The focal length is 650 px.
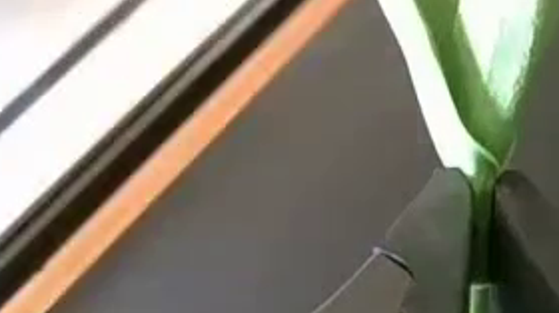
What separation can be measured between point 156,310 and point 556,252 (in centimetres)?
28.8

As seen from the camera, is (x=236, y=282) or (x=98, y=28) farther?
(x=98, y=28)

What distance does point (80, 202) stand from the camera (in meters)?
0.38

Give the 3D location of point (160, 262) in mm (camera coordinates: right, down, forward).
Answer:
(-56, 52, 349)

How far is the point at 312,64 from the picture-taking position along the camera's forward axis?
366 millimetres

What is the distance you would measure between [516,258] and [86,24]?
2095 mm

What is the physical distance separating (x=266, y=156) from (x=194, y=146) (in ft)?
0.15

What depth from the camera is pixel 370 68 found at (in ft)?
1.14

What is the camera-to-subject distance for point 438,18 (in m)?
0.11

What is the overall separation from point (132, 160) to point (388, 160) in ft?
0.47

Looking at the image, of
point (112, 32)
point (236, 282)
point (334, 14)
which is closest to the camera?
point (236, 282)

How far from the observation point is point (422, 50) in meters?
0.11

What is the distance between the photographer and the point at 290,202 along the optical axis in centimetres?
33.2

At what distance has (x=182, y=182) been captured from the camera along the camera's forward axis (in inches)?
14.47

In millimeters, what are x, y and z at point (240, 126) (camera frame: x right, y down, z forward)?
(-20, -17, 367)

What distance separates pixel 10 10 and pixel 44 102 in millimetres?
466

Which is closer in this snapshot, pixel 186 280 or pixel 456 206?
pixel 456 206

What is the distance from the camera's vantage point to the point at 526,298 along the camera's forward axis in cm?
7.3

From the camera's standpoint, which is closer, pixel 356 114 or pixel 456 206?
pixel 456 206

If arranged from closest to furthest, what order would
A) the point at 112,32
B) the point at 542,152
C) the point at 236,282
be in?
the point at 542,152, the point at 236,282, the point at 112,32

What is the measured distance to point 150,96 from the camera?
38.2 centimetres

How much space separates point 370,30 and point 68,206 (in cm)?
18.6

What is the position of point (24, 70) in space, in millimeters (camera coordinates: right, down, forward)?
(-722, -257, 2063)
